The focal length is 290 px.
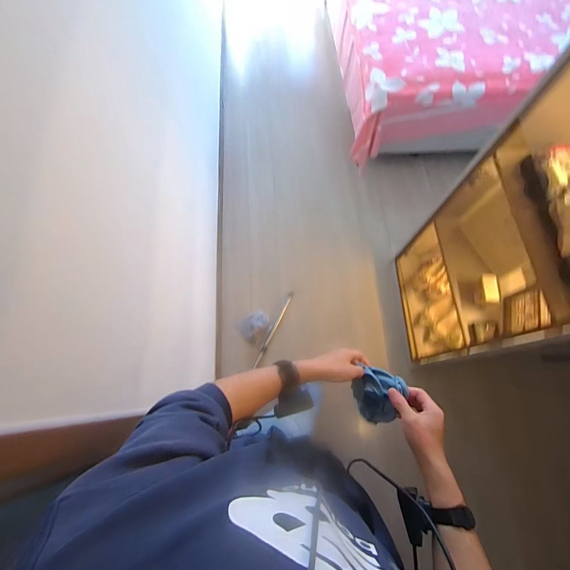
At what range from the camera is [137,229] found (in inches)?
28.12

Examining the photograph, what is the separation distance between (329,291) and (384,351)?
400mm

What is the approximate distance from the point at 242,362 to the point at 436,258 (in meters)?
1.05

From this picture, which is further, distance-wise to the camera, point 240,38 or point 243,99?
point 240,38

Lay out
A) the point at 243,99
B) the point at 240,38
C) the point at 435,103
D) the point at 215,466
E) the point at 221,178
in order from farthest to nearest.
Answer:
the point at 240,38 > the point at 243,99 > the point at 221,178 > the point at 435,103 > the point at 215,466

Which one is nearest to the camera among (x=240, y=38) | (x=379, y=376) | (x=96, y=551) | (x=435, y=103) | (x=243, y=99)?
(x=96, y=551)

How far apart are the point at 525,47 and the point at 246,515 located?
217.9 cm

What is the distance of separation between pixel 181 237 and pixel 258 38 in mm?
2053

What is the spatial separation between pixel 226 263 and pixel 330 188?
0.73 metres

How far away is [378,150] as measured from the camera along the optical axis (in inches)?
61.85

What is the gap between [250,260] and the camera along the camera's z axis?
1.56 m

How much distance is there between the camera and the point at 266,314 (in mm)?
1475

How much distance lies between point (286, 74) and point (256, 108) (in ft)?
1.41

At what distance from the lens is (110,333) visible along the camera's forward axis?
23.01 inches

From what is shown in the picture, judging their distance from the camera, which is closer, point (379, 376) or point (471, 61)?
point (379, 376)

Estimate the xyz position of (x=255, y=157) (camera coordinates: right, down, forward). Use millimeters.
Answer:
(-174, -763, 1757)

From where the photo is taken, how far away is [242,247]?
1.57 metres

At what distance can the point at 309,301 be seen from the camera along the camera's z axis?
153.2 cm

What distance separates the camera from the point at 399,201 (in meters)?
1.68

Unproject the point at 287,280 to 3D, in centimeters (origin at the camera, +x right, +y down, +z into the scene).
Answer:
(1.5, -2.6, 156.6)

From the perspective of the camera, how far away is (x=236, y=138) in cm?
177.6

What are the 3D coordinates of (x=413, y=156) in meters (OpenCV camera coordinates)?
(0.726, -0.726, 1.661)
